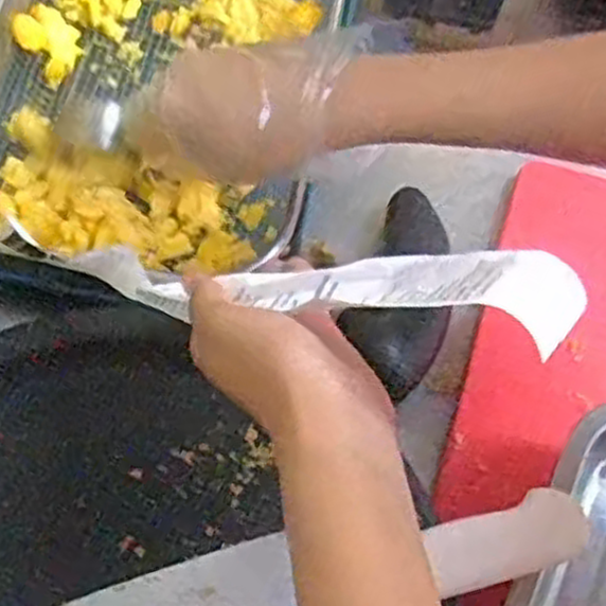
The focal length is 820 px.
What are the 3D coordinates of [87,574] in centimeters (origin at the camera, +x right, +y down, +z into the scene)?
(-11.7, 14.7, 42.4)

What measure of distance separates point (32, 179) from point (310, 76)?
0.203 m

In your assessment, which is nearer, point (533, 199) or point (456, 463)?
point (456, 463)

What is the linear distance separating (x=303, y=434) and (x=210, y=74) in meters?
0.213

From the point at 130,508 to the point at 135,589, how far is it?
6.1 cm

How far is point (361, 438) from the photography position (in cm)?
30.4

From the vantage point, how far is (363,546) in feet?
0.921

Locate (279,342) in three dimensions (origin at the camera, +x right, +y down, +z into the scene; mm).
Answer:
(-10, 16, 320)

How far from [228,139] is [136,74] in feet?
0.581

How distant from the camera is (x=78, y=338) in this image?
0.445m

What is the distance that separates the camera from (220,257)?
507 millimetres

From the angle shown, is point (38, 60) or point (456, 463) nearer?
point (456, 463)

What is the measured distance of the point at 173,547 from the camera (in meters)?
0.431

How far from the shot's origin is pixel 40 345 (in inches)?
17.40

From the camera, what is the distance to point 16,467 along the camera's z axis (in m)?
0.434

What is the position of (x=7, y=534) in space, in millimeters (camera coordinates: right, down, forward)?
(-161, 126, 425)

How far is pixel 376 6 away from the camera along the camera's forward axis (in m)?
1.258

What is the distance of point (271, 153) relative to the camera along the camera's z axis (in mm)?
428

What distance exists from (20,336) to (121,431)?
7.6cm

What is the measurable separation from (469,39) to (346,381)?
3.568 ft
